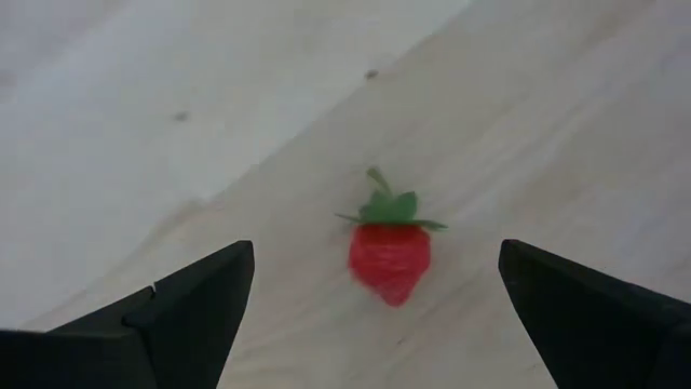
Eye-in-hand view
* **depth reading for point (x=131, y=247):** 15.1 cm
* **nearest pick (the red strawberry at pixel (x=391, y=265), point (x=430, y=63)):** The red strawberry at pixel (x=391, y=265)
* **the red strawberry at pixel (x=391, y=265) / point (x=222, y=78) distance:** 10.8 cm
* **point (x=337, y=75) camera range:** 15.2 cm
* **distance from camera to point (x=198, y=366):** 7.6 cm
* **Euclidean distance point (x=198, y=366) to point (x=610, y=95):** 18.3 cm
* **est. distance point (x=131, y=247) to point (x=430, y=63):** 15.3 cm
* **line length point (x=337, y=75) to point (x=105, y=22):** 10.7 cm
